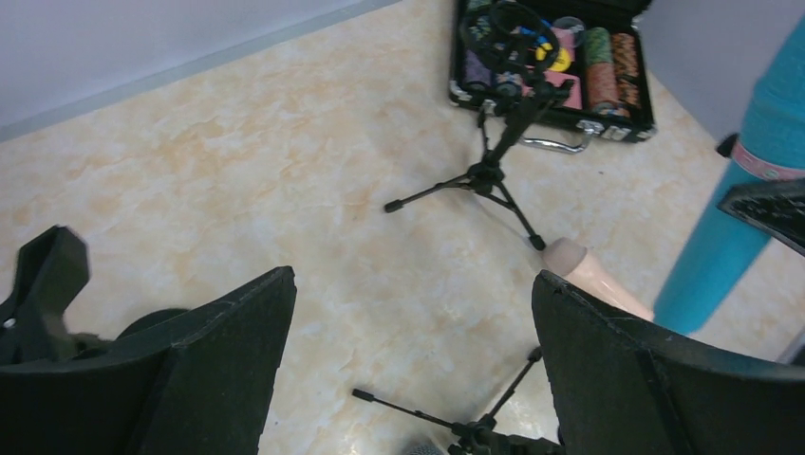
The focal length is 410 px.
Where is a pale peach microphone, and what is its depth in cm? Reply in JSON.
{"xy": [571, 261], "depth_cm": 46.4}
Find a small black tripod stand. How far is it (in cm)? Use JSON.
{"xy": [478, 180], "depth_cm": 46.0}
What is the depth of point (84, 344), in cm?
21.9
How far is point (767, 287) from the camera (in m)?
0.556
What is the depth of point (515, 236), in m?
0.510
